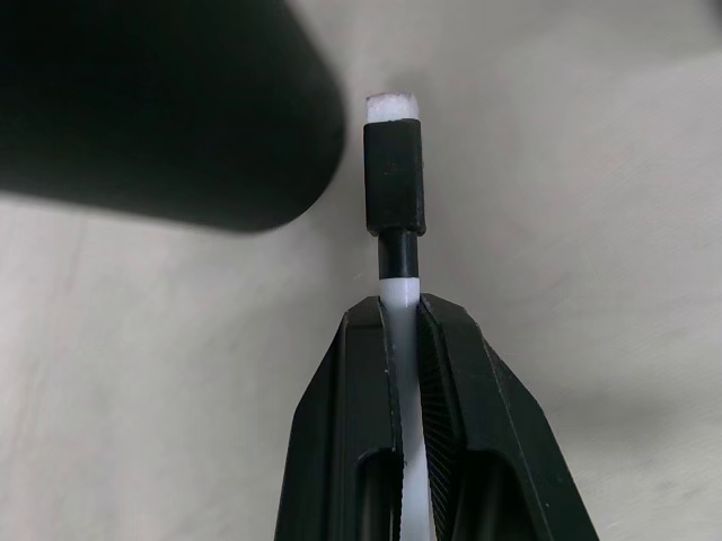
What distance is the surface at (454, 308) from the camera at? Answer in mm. 87 mm
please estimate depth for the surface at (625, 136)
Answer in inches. 4.0 in
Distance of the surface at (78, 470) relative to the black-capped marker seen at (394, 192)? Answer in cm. 14.1 cm
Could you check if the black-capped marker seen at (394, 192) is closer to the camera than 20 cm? yes
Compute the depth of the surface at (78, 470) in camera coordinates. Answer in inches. 5.8 in
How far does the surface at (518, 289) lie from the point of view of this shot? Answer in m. 0.104 m
